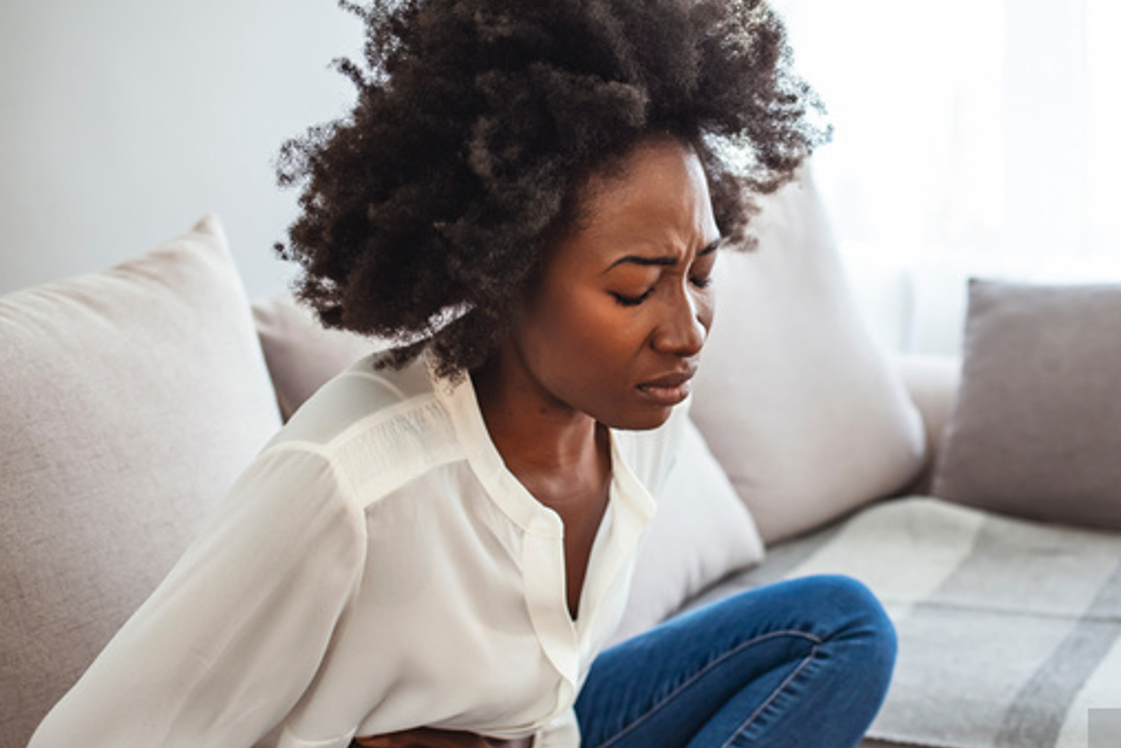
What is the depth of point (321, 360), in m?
1.571
